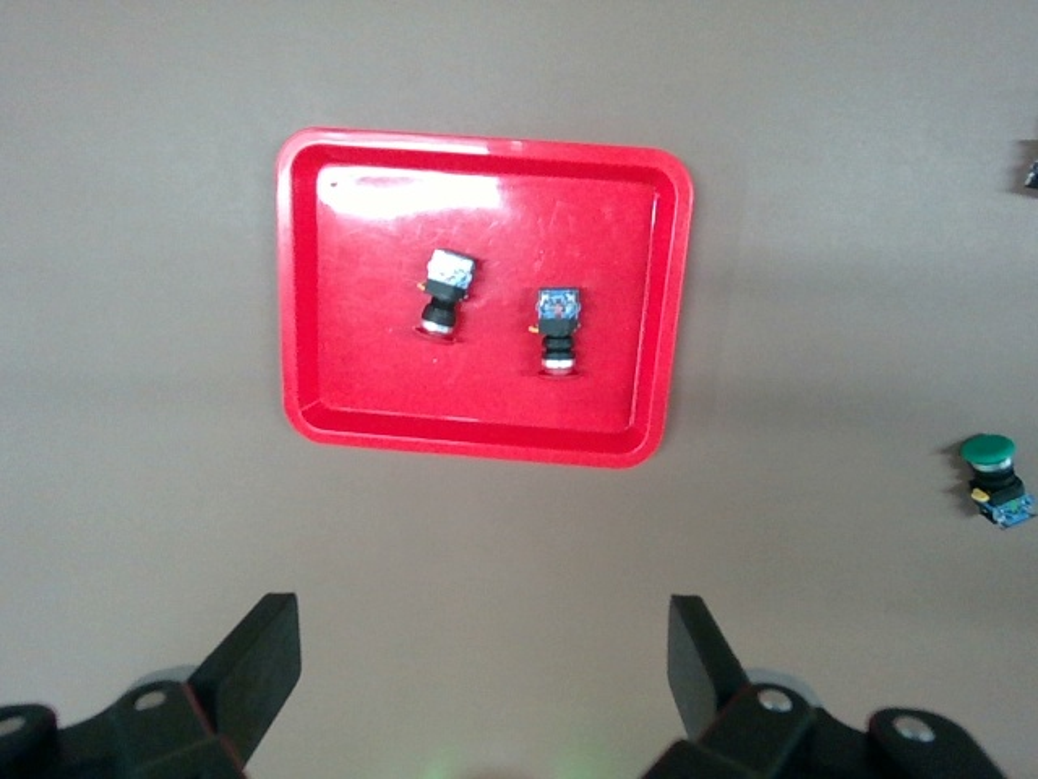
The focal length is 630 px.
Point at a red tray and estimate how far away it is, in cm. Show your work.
Pixel: (549, 215)
Endpoints: (279, 283), (679, 311)
Size in the image = sqrt((679 - 279)^2 + (311 - 283)^2) = 401 px
Real size ≈ 33.4 cm
Distance = focal length * real size / size in the image = 630 * 33.4 / 401 = 52.5 cm
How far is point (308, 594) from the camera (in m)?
0.635
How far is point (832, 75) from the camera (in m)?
0.490
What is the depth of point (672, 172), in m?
0.487
